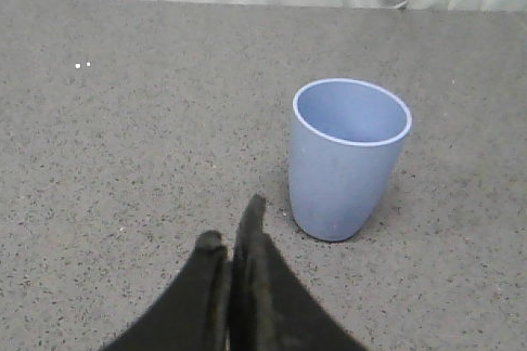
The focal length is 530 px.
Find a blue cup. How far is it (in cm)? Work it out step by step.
Pixel: (351, 125)
Edge pixels: (343, 239), (354, 81)
Apparent size = √((354 − 343)² + (239 − 81)²) = 158 px
True size ≈ 11.7 cm
Distance from the camera = focal length × true size / apparent size = 530 × 11.7 / 158 = 39.2 cm
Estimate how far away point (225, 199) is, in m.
0.429
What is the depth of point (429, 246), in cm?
40.3
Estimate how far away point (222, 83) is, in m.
0.570
